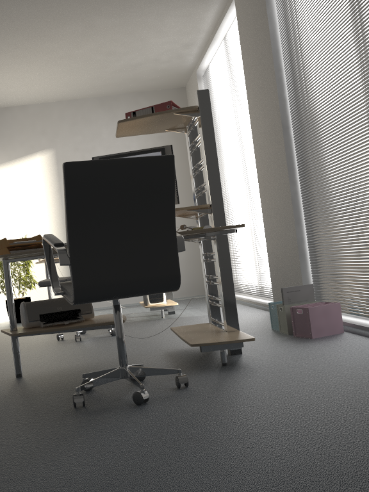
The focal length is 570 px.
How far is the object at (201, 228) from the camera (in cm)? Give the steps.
Edges: (190, 229), (211, 226)
Actual span ≈ 11.6 cm
Apparent span = √((211 − 190)² + (229 − 226)²) = 21 px
Depth = focal length × actual span ÷ apparent span = 570 × 11.6 ÷ 21 = 314.9 cm
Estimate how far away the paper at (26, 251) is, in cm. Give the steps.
Edges: (9, 251), (43, 250)
Actual span ≈ 21.5 cm
Apparent span = √((43 − 9)² + (251 − 250)²) = 34 px
Depth = focal length × actual span ÷ apparent span = 570 × 21.5 ÷ 34 = 360.4 cm
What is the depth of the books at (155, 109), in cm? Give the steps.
Edges: (125, 114), (177, 104)
Actual span ≈ 33.6 cm
Apparent span = √((177 − 125)² + (114 − 104)²) = 53 px
Depth = focal length × actual span ÷ apparent span = 570 × 33.6 ÷ 53 = 361.4 cm
